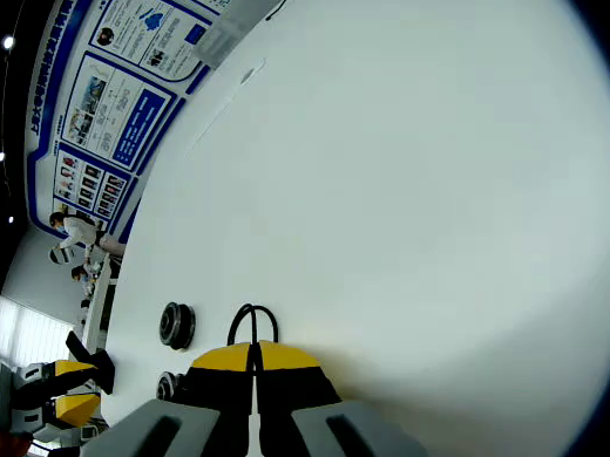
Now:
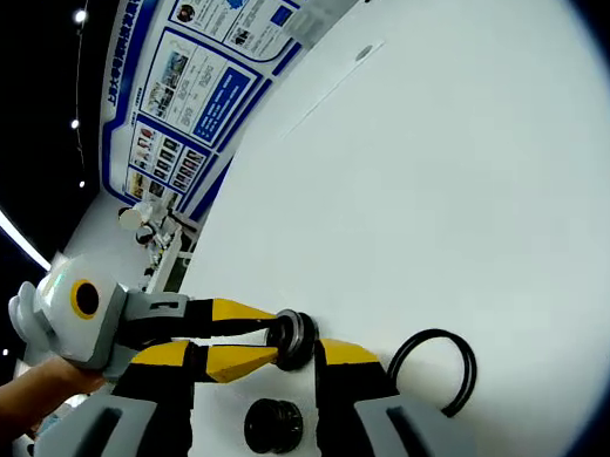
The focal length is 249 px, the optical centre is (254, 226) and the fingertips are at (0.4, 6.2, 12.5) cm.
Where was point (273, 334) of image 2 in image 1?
[163, 322]
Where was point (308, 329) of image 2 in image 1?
[185, 315]
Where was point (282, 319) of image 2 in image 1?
[167, 310]
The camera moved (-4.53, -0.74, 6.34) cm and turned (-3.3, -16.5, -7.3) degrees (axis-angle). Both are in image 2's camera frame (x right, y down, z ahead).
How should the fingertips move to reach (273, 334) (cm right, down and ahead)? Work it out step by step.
In image 1: (163, 322)
Lens distortion: too large to triangulate
Estimated depth ≈ 16.6 cm
Right of the camera ≈ 1.4 cm
Down from the camera ≈ 7.8 cm
Offset = (right, down, depth) − fingertips = (1.4, 7.8, 16.6) − (0.4, 6.2, 12.5) = (1.0, 1.6, 4.1) cm
Between the fingers? no
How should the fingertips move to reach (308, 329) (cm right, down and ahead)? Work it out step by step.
In image 1: (185, 315)
Lens distortion: too large to triangulate
Estimated depth ≈ 15.2 cm
Right of the camera ≈ 3.6 cm
Down from the camera ≈ 6.8 cm
Offset = (right, down, depth) − fingertips = (3.6, 6.8, 15.2) − (0.4, 6.2, 12.5) = (3.2, 0.6, 2.7) cm
Between the fingers? no
